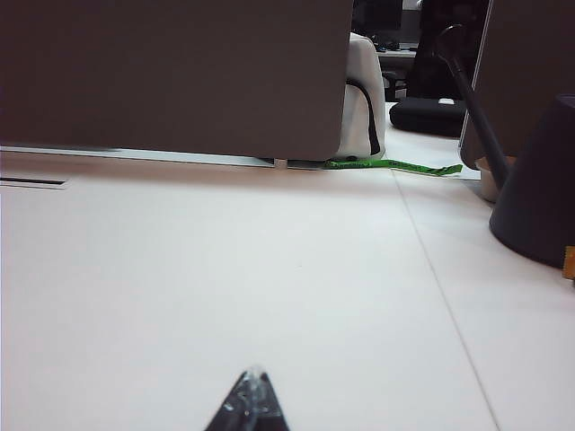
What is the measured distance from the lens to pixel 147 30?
62.4cm

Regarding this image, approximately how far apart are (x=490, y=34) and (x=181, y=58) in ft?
1.529

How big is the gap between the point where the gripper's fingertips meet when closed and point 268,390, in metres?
0.218

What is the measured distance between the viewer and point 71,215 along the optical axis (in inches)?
20.86

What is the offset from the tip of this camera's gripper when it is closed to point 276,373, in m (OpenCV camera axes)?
(-0.003, 0.083, 0.213)

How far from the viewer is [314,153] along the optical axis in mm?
696

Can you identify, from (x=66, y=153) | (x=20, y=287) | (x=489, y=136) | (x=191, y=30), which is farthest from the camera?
(x=66, y=153)

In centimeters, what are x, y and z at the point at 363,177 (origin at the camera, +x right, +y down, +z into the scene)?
(12.1, -6.3, 69.7)

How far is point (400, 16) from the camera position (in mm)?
3442

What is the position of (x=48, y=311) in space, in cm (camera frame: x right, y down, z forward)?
(-21.6, 8.6, 36.4)

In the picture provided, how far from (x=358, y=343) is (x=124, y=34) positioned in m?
0.573

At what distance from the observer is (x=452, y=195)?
0.641 metres

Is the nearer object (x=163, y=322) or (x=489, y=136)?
(x=163, y=322)

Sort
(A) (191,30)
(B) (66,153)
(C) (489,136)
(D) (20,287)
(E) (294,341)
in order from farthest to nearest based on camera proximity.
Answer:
(B) (66,153)
(A) (191,30)
(C) (489,136)
(D) (20,287)
(E) (294,341)

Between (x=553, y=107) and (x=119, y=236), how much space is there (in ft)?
1.688

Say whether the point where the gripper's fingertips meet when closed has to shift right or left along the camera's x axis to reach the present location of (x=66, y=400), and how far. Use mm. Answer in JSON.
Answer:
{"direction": "left", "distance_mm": 147}

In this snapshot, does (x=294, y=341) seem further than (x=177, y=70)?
No

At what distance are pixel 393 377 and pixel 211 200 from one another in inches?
14.54

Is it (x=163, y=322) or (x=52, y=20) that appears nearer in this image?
(x=163, y=322)

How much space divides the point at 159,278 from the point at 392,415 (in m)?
0.253

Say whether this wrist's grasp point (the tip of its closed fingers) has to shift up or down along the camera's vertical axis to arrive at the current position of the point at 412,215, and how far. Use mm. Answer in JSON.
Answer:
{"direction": "up", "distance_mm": 35}

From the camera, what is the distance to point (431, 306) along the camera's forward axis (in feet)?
1.275

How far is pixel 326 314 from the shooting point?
14.64 inches

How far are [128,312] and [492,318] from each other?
0.330m

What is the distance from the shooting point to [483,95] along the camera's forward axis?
635 millimetres

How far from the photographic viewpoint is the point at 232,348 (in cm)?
33.0

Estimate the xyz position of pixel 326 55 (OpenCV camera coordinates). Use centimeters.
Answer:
(5.1, -24.2, 62.2)
